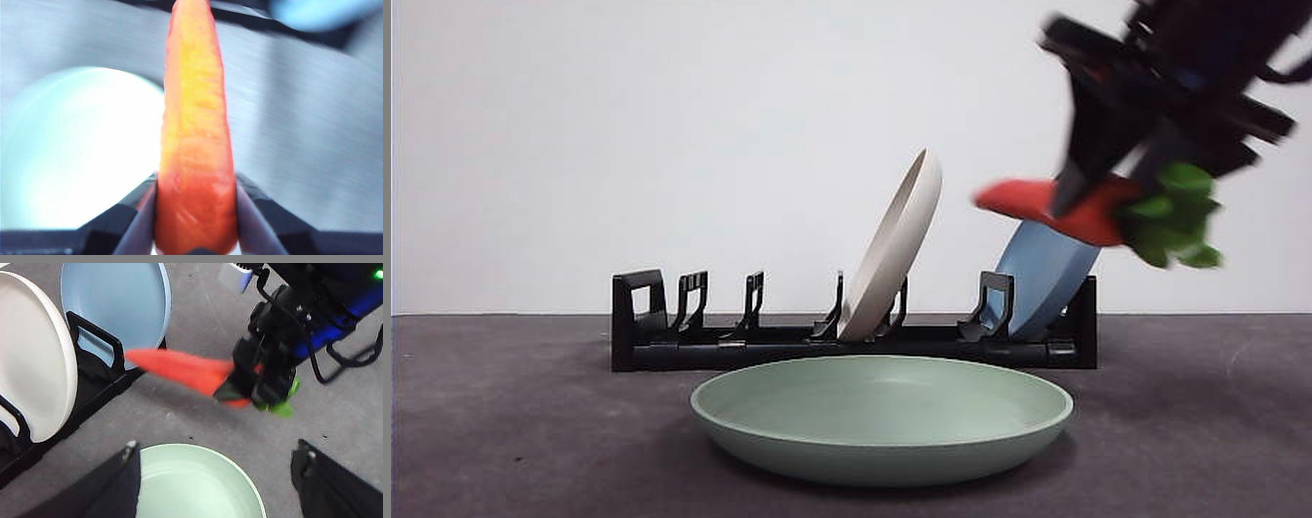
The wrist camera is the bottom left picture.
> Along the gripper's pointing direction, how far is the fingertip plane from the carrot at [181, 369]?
32.8 centimetres
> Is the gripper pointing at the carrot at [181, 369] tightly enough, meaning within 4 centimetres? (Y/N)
N
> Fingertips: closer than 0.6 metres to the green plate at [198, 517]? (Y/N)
Y
